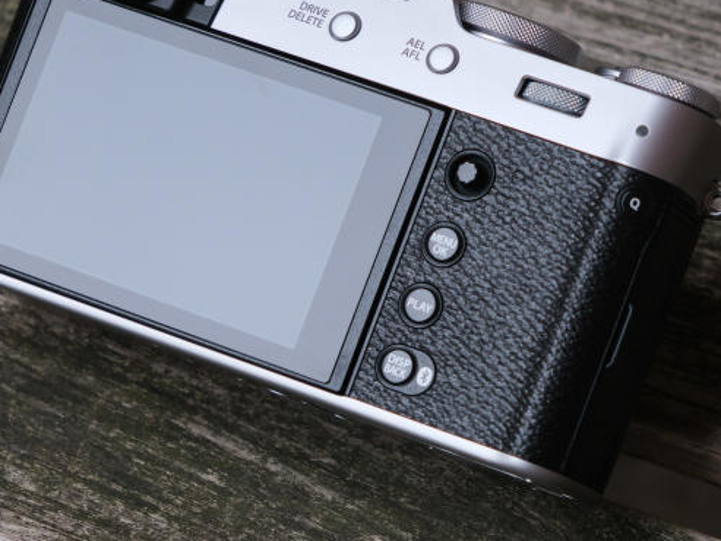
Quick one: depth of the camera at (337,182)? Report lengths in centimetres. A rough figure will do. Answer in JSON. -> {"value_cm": 36}
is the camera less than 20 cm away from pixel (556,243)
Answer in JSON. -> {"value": false}
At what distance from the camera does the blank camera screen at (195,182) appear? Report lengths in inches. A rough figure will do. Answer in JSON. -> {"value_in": 14}
